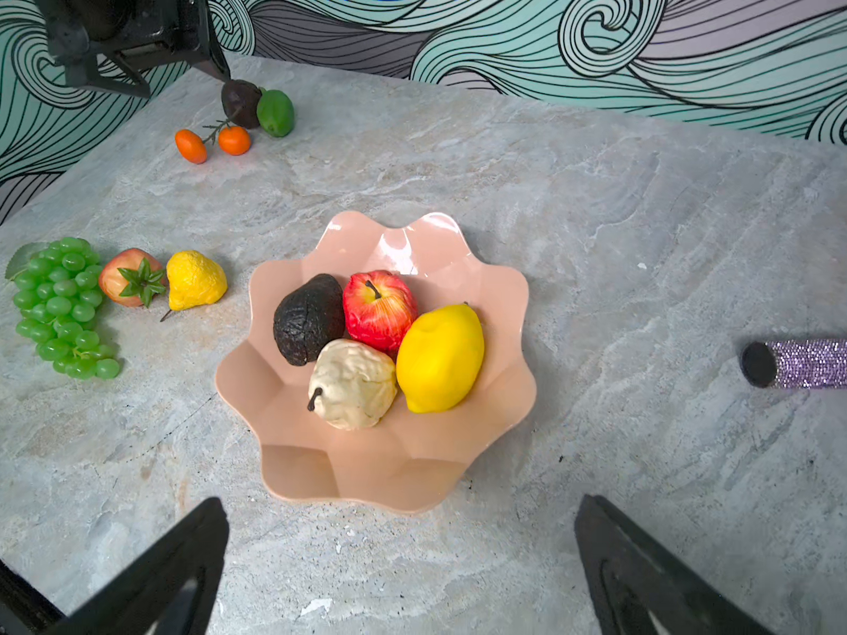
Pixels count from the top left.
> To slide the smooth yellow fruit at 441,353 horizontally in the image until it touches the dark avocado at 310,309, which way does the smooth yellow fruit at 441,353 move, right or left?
left
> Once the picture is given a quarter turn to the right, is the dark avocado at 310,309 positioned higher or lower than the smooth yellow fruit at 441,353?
higher
